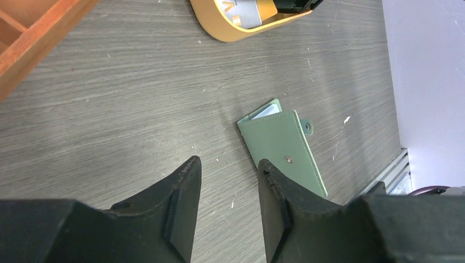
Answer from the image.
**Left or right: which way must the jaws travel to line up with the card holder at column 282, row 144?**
The answer is right.

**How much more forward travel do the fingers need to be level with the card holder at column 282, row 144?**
Looks like 6.5 centimeters.

